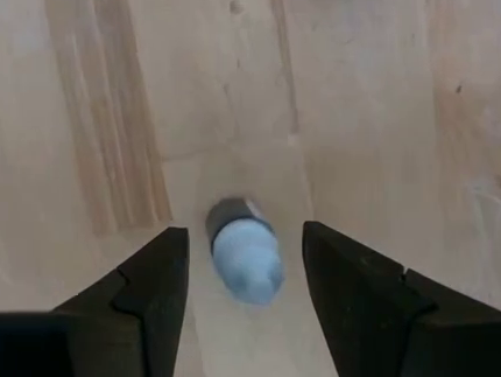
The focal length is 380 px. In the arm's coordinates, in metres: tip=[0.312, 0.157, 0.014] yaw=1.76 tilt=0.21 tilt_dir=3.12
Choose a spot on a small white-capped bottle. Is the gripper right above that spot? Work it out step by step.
Small white-capped bottle: at (245, 250)
Spot straight below the gripper: (247, 233)
Error right in the image ≈ -0.003 m
Error up in the image ≈ 0.002 m
Image right, in the arm's axes = (cos(yaw), sin(yaw)) = (cos(1.76), sin(1.76)) = (-0.188, 0.982)
Image up, in the arm's axes = (-sin(yaw), cos(yaw)) = (-0.982, -0.188)
Move = error right × image right + error up × image up = -0.003 × (-0.188, 0.982) + 0.002 × (-0.982, -0.188) = (-0.001, -0.003) m
Target = tip + move = (0.312, 0.157) + (-0.001, -0.003) = (0.311, 0.154) m
Length of the move = √((-0.001)² + (-0.003)²) = 0.003 m
Lined up (within 0.02 m)? 0.003 < 0.02, so yes
